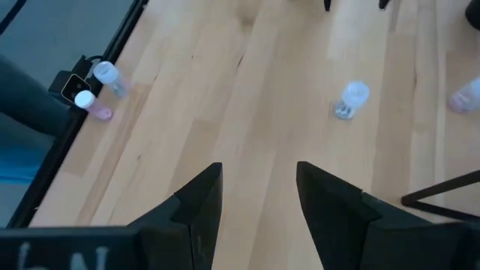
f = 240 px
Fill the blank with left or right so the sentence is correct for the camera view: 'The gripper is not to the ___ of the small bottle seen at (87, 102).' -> left
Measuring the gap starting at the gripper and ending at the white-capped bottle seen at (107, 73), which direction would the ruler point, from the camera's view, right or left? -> left
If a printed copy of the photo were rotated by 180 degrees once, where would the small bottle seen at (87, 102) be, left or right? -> right
